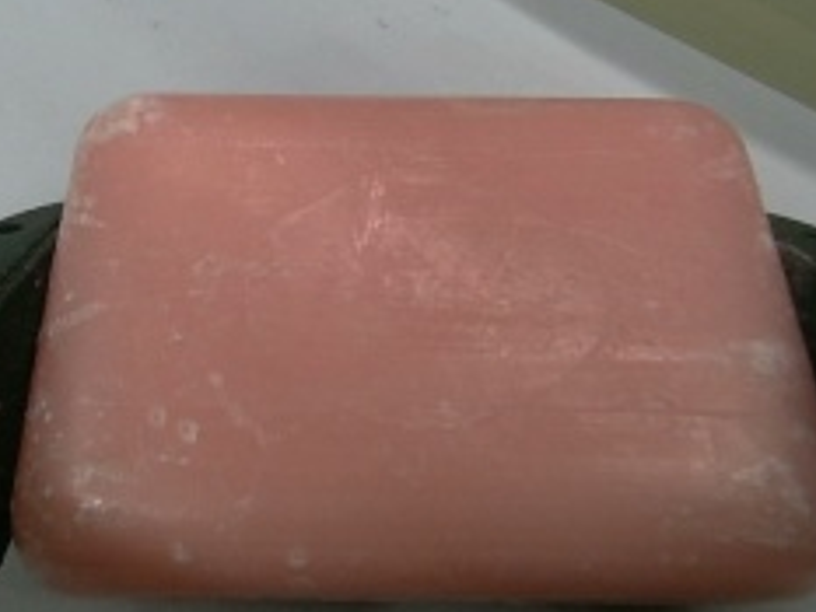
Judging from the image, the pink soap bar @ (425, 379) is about 7.2 cm long.
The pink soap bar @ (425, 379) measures 4.9 cm across.
